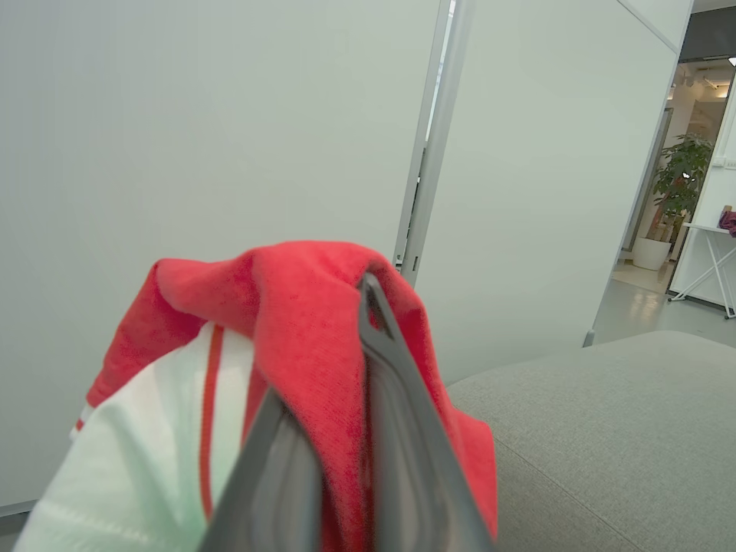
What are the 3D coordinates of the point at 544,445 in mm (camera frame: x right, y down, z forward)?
(239, 229, 533)

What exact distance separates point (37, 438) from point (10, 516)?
216mm

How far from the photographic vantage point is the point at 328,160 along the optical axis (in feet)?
2.173

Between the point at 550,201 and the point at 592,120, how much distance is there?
10.19 inches

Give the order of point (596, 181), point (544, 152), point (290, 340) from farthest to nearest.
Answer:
point (596, 181) > point (544, 152) > point (290, 340)

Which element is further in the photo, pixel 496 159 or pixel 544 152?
pixel 544 152

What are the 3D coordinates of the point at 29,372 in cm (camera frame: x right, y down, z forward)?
(-48.3, 14.1, 49.1)

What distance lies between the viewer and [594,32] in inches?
38.53

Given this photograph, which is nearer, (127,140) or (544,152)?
(127,140)

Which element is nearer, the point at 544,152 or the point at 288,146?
the point at 288,146

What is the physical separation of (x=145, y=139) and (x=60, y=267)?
212 millimetres

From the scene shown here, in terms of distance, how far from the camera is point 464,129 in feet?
2.720

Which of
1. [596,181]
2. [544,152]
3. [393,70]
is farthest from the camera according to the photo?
[596,181]

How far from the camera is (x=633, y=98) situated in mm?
1183

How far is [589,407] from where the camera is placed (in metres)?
0.616

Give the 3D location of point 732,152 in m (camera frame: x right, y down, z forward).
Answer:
(3.101, -1.048, 3.292)

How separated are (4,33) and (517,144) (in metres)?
0.963

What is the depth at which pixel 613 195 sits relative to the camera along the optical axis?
128.8 cm

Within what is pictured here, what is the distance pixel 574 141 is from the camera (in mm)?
1072

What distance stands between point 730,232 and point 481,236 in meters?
3.388

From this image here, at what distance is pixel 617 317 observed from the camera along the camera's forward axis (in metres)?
2.994

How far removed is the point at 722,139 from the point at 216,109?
173.93 inches

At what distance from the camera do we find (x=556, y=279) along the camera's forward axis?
123.9 cm
